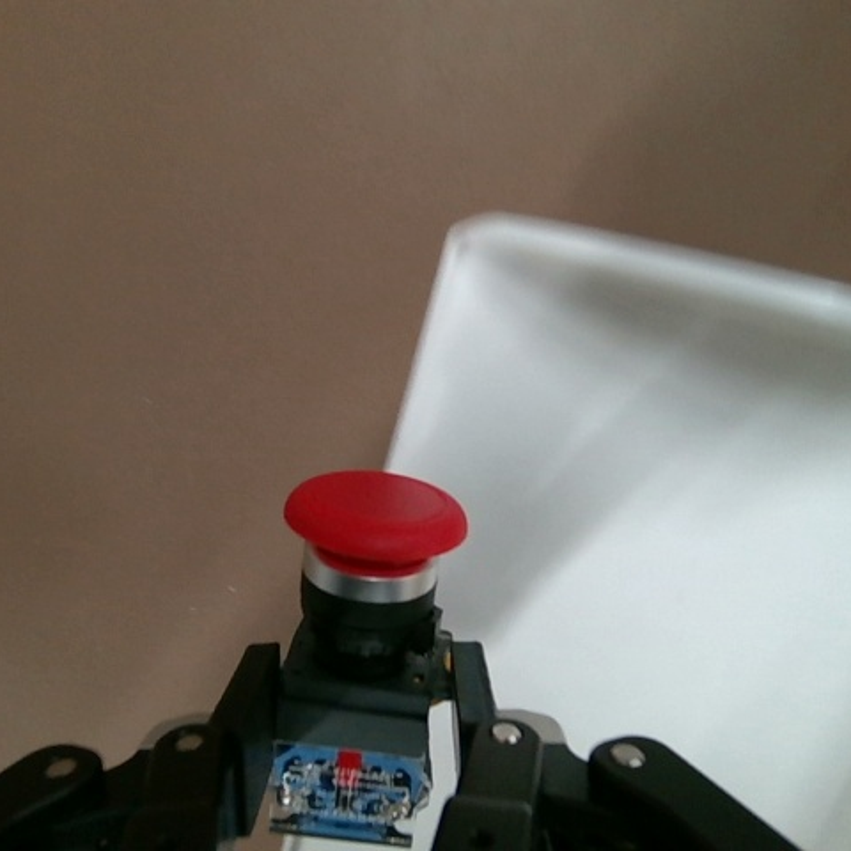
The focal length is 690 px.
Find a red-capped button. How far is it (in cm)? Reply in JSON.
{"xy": [366, 515], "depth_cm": 13.5}
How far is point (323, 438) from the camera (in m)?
0.350
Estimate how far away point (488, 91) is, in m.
0.309
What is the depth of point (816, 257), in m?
0.322
